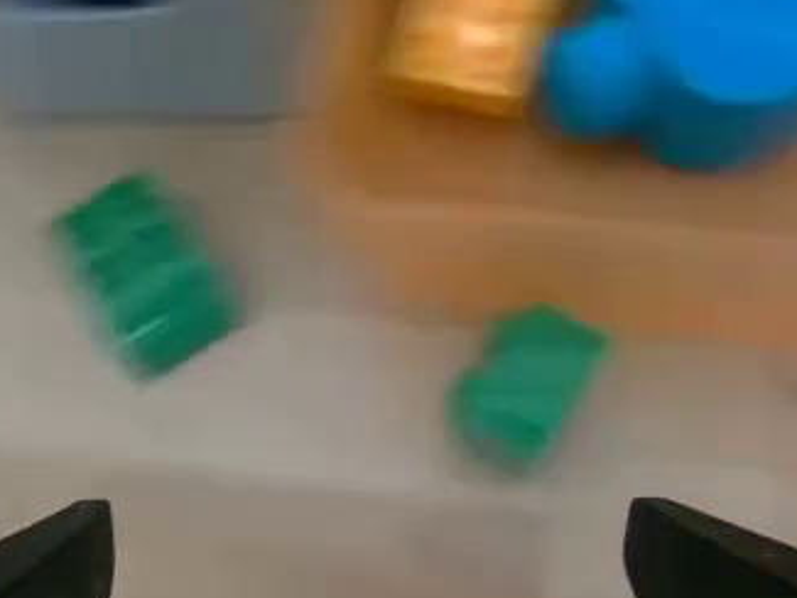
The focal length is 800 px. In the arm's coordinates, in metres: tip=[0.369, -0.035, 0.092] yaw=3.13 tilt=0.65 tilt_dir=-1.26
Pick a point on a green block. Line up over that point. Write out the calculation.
Green block: at (148, 275)
Where the gripper would land: (419, 561)
Offset right in the image ~ -0.067 m
Offset up in the image ~ 0.073 m
Image right, in the arm's axes = (cos(yaw), sin(yaw)) = (cos(3.13), sin(3.13)) = (-1.000, 0.012)
Image up, in the arm's axes = (-sin(yaw), cos(yaw)) = (-0.012, -1.000)
Move = offset right * image right + offset up * image up = -0.067 * (-1.000, 0.012) + 0.073 * (-0.012, -1.000) = (0.066, -0.074) m
New position = tip + move = (0.369, -0.035) + (0.066, -0.074) = (0.435, -0.109) m
Distance to move = sqrt(0.066**2 + (-0.074)**2) = 0.099 m
Lined up before moving (within 0.02 m)? 0.099 >= 0.02, so no
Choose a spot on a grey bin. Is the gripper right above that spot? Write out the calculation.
Grey bin: at (153, 33)
Where the gripper would land: (419, 561)
Offset right in the image ~ -0.057 m
Offset up in the image ~ 0.125 m
Image right, in the arm's axes = (cos(yaw), sin(yaw)) = (cos(3.13), sin(3.13)) = (-1.000, 0.012)
Image up, in the arm's axes = (-sin(yaw), cos(yaw)) = (-0.012, -1.000)
Move = offset right * image right + offset up * image up = -0.057 * (-1.000, 0.012) + 0.125 * (-0.012, -1.000) = (0.056, -0.126) m
New position = tip + move = (0.369, -0.035) + (0.056, -0.126) = (0.425, -0.161) m
Distance to move = sqrt(0.056**2 + (-0.126)**2) = 0.138 m
Lined up (within 0.02 m)? 0.138 >= 0.02, so no
